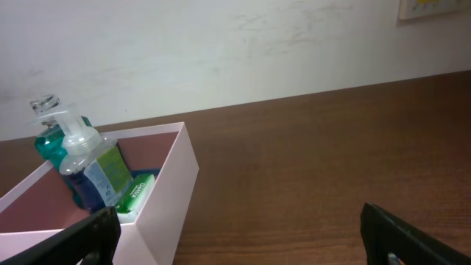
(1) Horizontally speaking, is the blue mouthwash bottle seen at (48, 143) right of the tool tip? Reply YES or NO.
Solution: NO.
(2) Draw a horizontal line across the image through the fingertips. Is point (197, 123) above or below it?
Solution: Above.
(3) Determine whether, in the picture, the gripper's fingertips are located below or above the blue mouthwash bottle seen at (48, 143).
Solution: Below.
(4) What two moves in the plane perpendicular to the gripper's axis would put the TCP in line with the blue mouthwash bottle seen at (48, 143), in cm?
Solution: Left: 24.5 centimetres and down: 7.2 centimetres.
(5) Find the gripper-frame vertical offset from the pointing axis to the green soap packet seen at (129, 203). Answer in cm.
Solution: Down: 9.0 centimetres.
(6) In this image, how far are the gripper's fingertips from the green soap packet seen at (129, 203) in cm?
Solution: ~17.6 centimetres.
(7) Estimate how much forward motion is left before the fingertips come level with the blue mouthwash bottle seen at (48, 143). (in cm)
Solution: ~20.3 centimetres.
